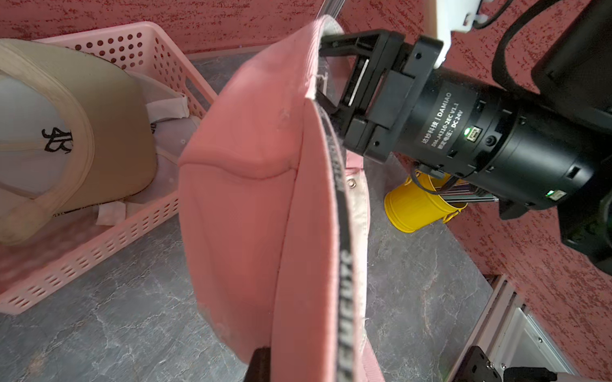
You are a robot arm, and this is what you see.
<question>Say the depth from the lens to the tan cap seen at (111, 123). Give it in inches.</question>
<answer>13.5 in.</answer>
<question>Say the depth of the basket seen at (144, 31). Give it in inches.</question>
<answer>16.1 in.</answer>
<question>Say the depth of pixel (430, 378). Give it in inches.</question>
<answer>18.2 in.</answer>
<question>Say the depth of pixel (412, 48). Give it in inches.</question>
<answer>6.3 in.</answer>
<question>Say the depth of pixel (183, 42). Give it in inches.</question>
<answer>21.0 in.</answer>
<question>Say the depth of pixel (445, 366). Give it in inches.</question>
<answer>19.3 in.</answer>
